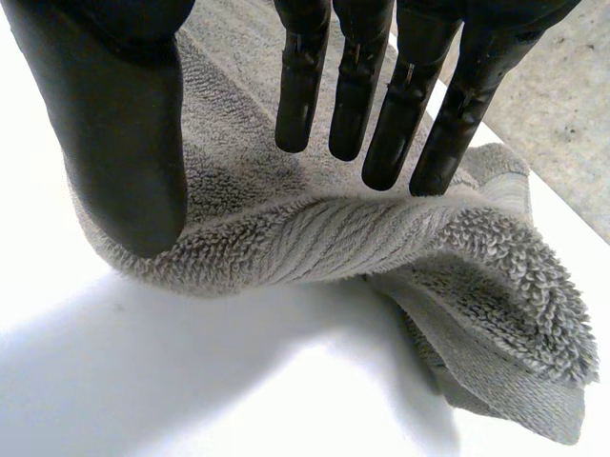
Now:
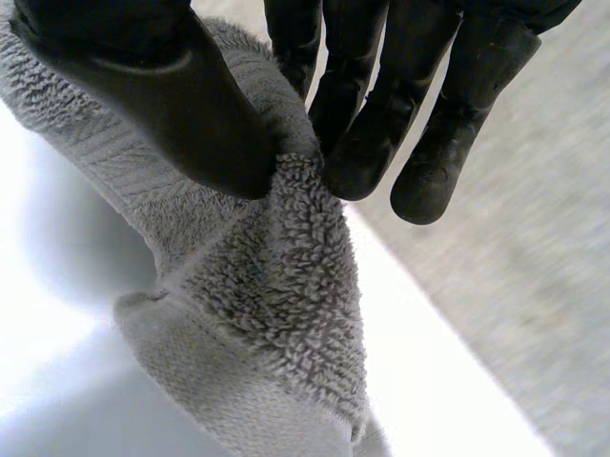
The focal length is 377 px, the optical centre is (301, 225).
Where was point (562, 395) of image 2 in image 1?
out of view
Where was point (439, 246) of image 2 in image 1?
[587, 149]
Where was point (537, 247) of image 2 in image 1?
out of view
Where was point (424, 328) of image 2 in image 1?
[572, 236]
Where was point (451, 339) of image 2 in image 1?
[601, 247]
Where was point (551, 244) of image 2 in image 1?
out of view
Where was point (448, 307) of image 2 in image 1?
[595, 214]
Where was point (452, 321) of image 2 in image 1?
[600, 229]
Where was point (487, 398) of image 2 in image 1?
out of view
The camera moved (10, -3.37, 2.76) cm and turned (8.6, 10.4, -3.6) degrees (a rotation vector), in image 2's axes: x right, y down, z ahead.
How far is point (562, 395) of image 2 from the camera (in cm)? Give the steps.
Same point in image 1: out of view, so can't triangulate
Depth ≈ 53.6 cm
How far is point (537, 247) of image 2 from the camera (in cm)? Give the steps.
Same point in image 1: out of view, so can't triangulate
Depth ≈ 54.3 cm
